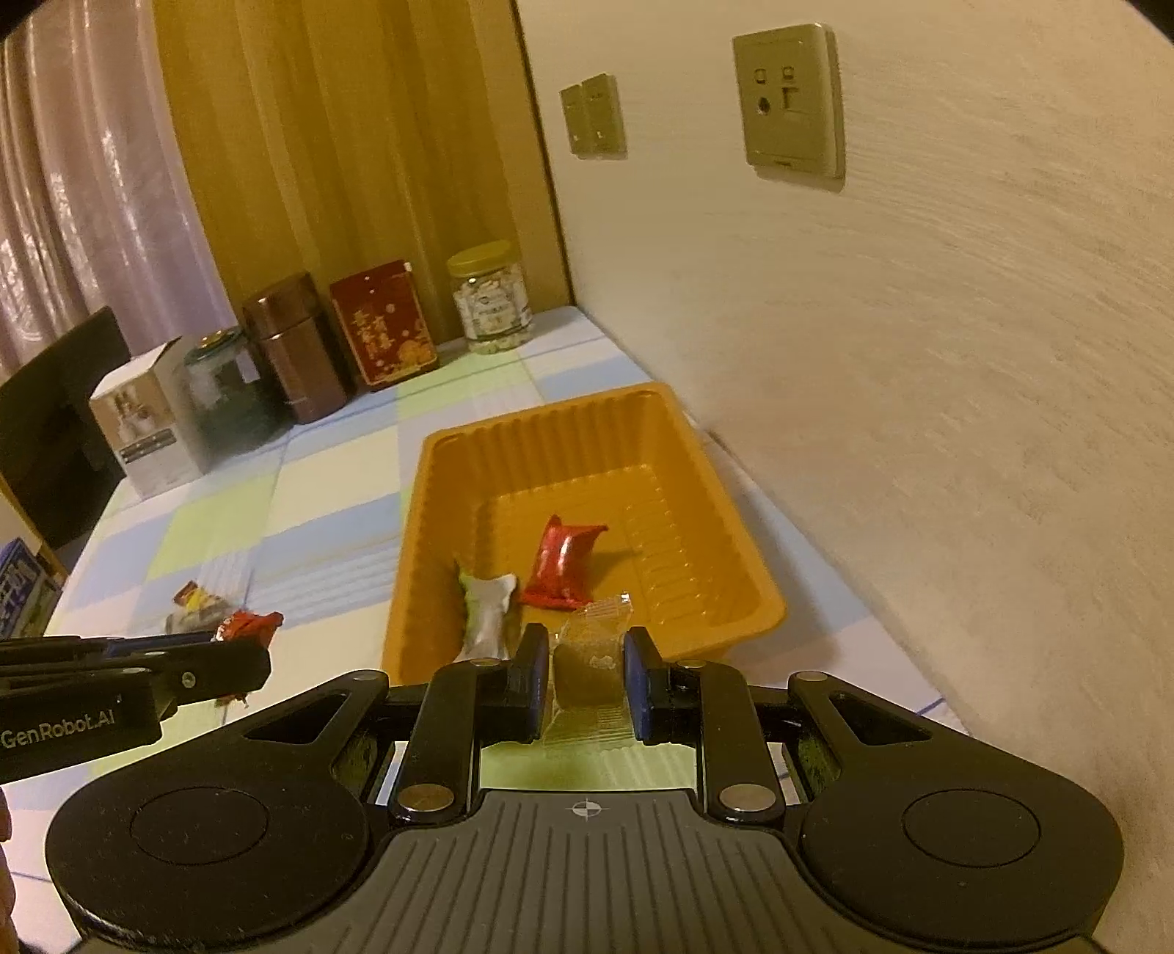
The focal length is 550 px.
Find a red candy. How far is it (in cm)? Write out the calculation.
Location: (556, 584)
Endpoints: (553, 608), (571, 526)
Apparent span = √((571 − 553)² + (608 − 526)²) = 84 px
Real span ≈ 5.8 cm
Depth = focal length × real span ÷ apparent span = 550 × 5.8 ÷ 84 = 38.0 cm
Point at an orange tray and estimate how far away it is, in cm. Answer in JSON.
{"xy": [617, 459], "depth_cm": 48.3}
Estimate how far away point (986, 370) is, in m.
0.184
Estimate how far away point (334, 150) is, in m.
0.591
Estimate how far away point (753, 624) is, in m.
0.261
